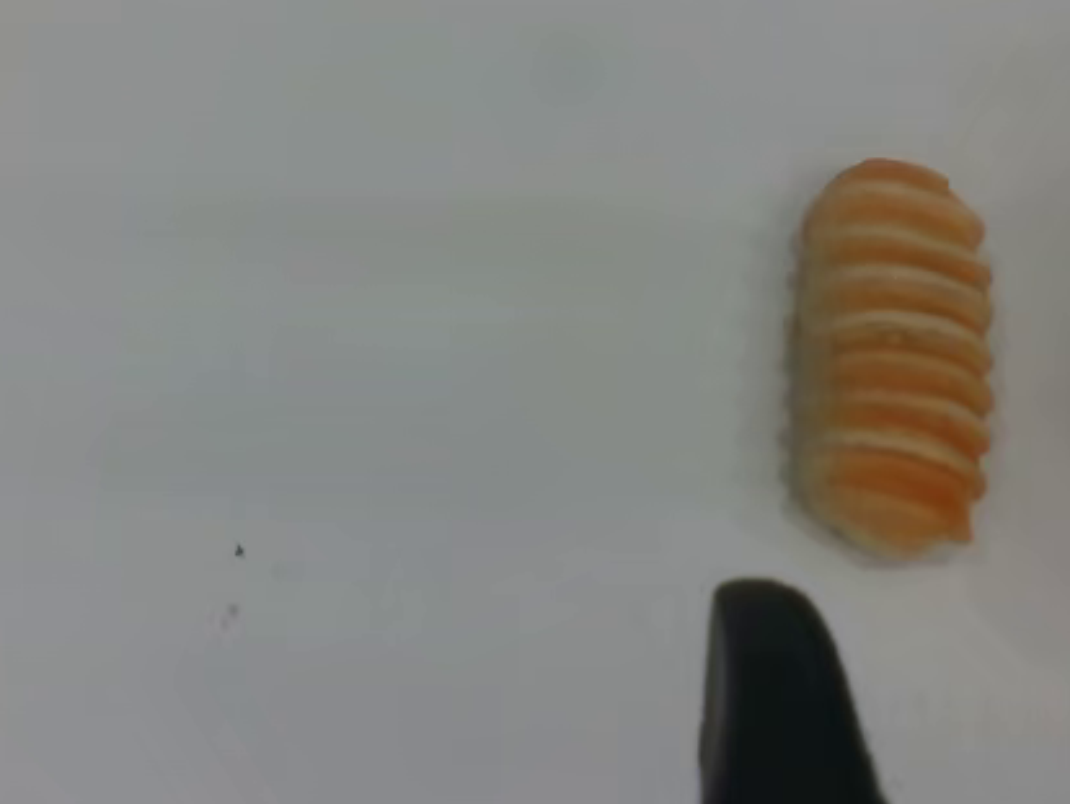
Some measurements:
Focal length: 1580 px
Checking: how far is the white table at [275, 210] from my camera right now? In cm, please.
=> Somewhere near 58.1 cm.
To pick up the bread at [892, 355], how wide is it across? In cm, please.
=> 6.5 cm wide.
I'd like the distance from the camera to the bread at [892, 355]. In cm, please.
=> Somewhere near 51.6 cm.
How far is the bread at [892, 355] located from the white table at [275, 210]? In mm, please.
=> My estimate is 225 mm.
